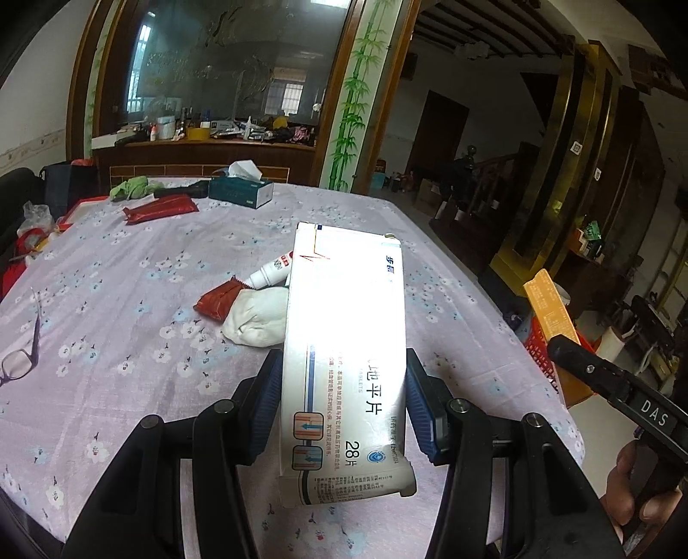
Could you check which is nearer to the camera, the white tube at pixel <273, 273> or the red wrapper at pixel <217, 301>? The red wrapper.
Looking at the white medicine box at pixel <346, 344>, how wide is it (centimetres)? ~5.1 centimetres.
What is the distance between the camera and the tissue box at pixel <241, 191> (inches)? ~22.0 inches.
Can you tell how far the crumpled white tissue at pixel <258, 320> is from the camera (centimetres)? ~25.2 centimetres.
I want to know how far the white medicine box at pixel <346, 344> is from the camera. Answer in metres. ~0.104 metres.
